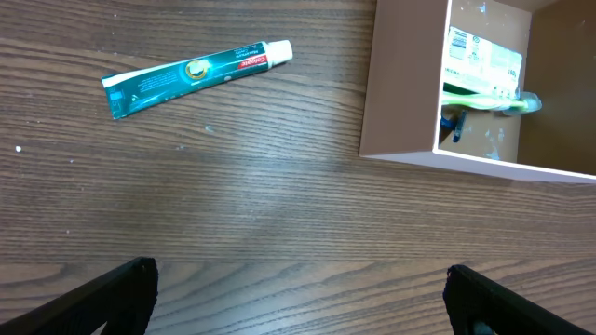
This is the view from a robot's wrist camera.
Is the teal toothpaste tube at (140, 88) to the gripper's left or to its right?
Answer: left
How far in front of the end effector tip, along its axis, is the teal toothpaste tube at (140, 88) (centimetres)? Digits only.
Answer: 15.8
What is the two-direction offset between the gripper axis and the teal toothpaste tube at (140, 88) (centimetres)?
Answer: 11.9 left / 2.7 up
